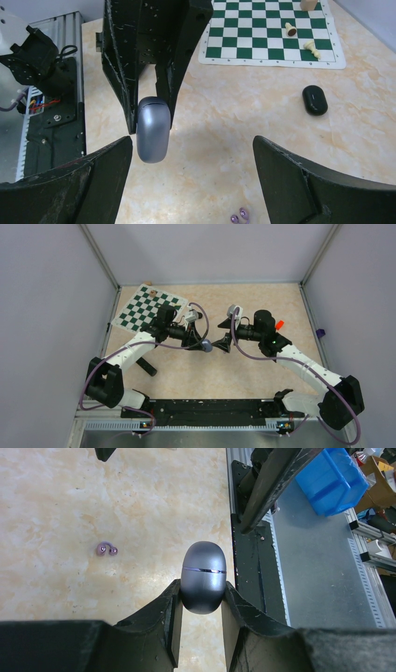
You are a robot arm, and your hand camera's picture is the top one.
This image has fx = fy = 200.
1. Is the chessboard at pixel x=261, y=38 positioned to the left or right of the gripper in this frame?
Right.
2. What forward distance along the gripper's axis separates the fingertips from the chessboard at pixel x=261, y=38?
39.1 cm.
